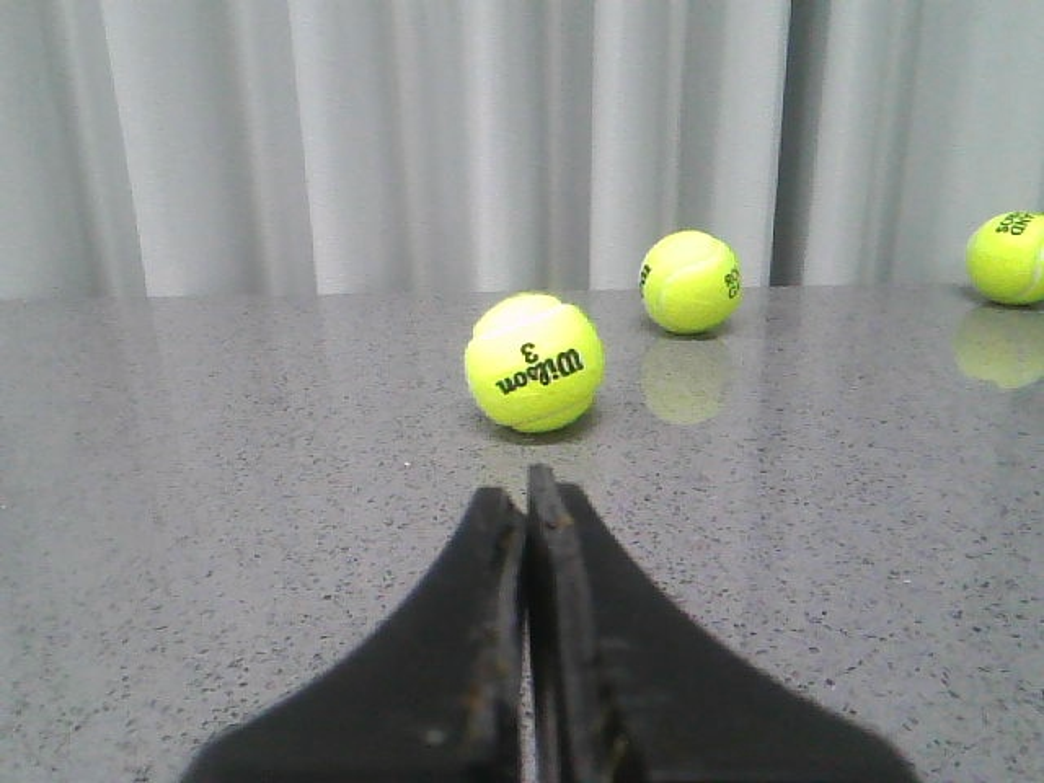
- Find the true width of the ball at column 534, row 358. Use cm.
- ~6.3 cm
